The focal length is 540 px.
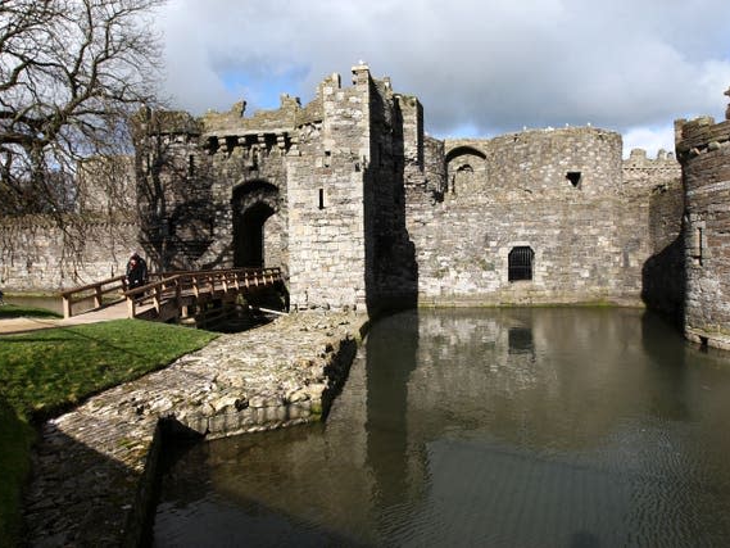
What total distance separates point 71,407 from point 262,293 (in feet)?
38.9

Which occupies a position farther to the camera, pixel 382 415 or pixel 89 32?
pixel 89 32

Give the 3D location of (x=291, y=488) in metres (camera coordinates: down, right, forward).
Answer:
(2.11, -0.72, 5.35)

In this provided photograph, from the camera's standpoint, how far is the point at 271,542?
4.44m

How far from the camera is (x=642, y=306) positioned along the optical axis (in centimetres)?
1762

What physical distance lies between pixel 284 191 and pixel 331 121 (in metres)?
3.59

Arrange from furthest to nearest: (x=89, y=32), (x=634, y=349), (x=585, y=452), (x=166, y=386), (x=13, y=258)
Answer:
(x=13, y=258) > (x=89, y=32) > (x=634, y=349) > (x=166, y=386) > (x=585, y=452)

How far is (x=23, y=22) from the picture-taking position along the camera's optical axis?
11.3 metres

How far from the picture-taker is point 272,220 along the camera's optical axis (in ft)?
66.5

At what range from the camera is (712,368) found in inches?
366

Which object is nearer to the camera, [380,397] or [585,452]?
[585,452]

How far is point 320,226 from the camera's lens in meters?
15.0

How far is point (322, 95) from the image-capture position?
53.1ft

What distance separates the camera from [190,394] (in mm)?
7019

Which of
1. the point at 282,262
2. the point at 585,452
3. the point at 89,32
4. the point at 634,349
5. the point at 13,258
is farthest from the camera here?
the point at 13,258

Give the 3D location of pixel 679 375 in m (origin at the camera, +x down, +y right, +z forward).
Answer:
(1.71, 5.29, 9.03)

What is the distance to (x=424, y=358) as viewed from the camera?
1106 centimetres

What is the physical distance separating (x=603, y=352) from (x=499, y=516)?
7362mm

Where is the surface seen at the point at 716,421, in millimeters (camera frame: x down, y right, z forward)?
(1889, 4504, 6867)

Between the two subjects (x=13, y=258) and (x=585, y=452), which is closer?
(x=585, y=452)

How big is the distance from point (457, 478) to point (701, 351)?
7.60 metres

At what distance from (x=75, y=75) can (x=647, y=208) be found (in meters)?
17.2

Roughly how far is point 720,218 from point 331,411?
8.39m
